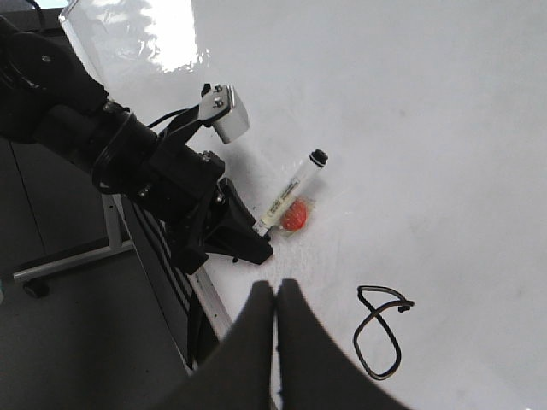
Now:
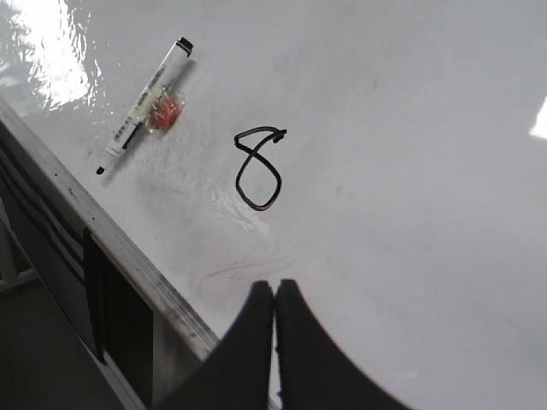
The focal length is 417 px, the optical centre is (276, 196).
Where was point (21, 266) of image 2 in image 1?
[125, 237]
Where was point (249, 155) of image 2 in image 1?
[371, 313]
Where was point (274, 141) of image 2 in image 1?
[399, 309]
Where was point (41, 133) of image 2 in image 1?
hidden
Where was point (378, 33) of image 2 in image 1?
[534, 233]
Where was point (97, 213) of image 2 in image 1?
[218, 312]
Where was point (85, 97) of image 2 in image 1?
hidden
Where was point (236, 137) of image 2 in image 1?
[359, 287]
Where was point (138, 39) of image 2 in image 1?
[273, 141]
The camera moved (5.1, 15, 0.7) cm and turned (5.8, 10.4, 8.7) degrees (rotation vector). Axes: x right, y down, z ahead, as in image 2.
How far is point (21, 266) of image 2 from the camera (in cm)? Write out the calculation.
Match in image 1: (125, 237)
Lens distortion: small
With the camera's turn undone = (125, 237) rotated by (-5.8, -10.4, -8.7) degrees = (41, 317)
Parallax in y = 317 - 266 = 51 px
Pixels from centre = 317 - 196 = 121 px
Depth = (focal length * move down - pixels from centre * move ahead) / parallax = (417 * 15 - 121 * 0.7) / 51 = (6255 - 84.7) / 51 = 6170.3 / 51 = 121.0 cm
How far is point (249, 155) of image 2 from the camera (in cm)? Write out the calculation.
Match in image 1: (371, 313)
Lens distortion: small
With the camera's turn undone = (371, 313) rotated by (-5.8, -10.4, -8.7) degrees = (315, 346)
Parallax in y = 346 - 155 = 191 px
Pixels from centre = 346 - 196 = 150 px
Depth = (focal length * move down - pixels from centre * move ahead) / parallax = (417 * 15 - 150 * 0.7) / 191 = (6255 - 105) / 191 = 6150 / 191 = 32.2 cm
